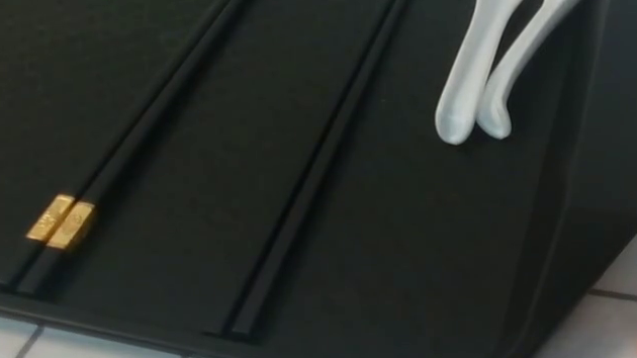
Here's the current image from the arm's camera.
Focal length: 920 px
- Need to know the nearer one: point (443,311) or point (291,162).
= point (443,311)
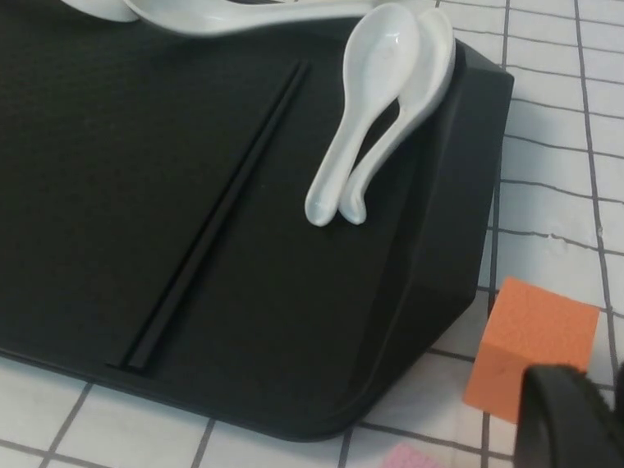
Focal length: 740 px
- Need to know the nearer one: the orange cube located at (528,342) or the tray located at (2,138).
= orange cube
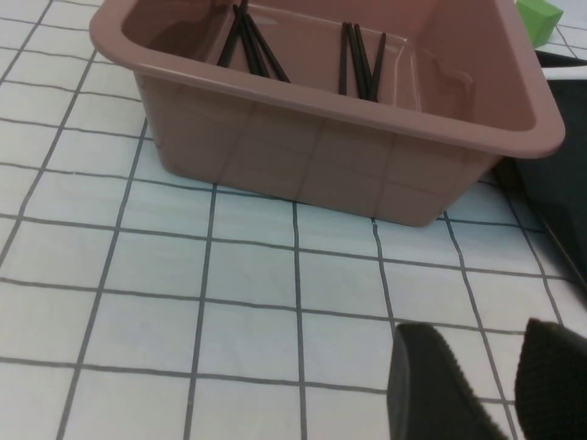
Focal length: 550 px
- Need to know the nearer one: point (102,148) or point (268,351).
= point (268,351)
